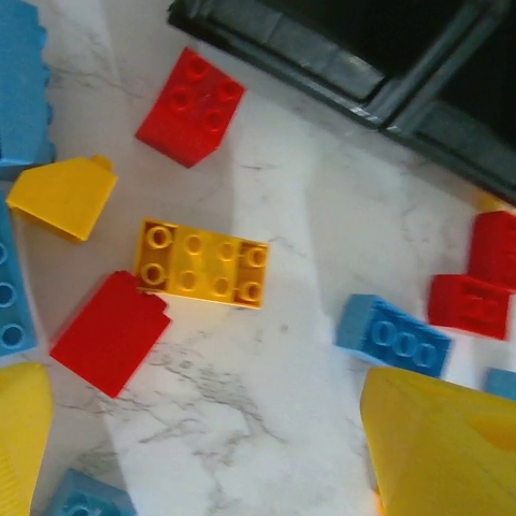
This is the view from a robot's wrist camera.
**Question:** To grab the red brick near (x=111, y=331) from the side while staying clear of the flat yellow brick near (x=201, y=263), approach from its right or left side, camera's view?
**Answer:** left

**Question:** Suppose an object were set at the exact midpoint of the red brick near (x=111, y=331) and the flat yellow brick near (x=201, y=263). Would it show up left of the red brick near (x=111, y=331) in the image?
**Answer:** no

